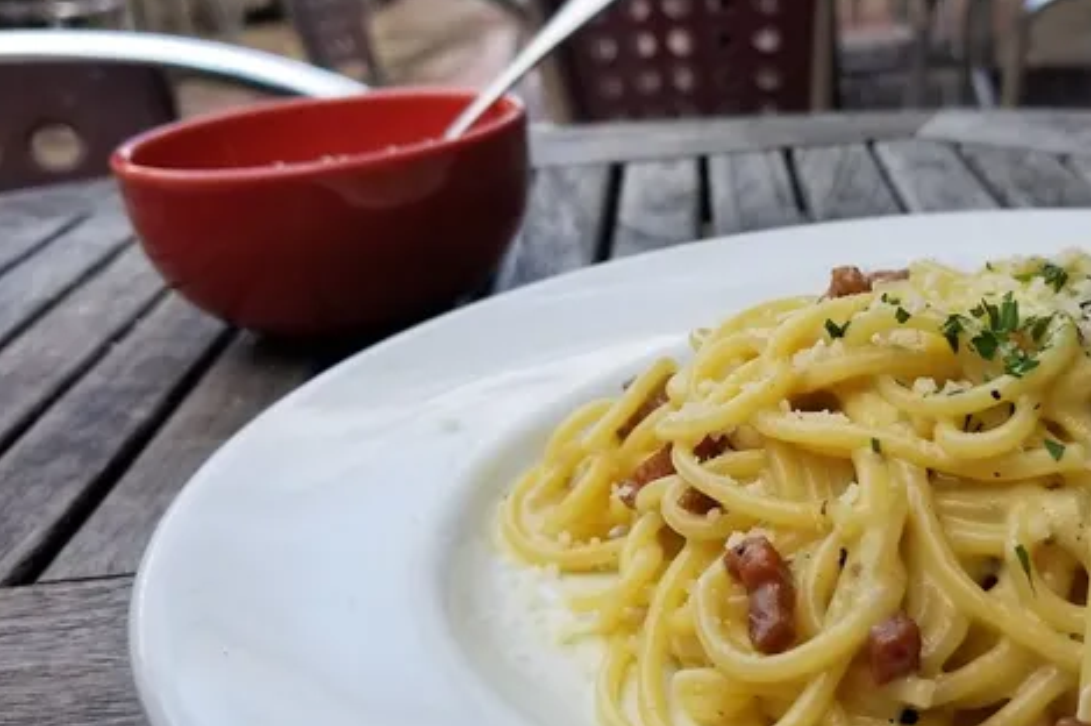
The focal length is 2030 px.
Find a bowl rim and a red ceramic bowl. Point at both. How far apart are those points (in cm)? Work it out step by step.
Bowl rim: pixel (310, 171), depth ≈ 49.6 cm
Red ceramic bowl: pixel (329, 210), depth ≈ 49.9 cm
Difference across the image ≈ 1.0 cm
Depth difference = 49.9 - 49.6 = 0.3 cm
Distance = √(difference across the image² + depth difference²) = √(1.0² + 0.3²) = 1.0 cm
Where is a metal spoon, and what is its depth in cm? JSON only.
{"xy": [575, 10], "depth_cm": 58.3}
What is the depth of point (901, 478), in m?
0.408
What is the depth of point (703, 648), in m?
0.395
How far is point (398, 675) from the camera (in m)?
0.357
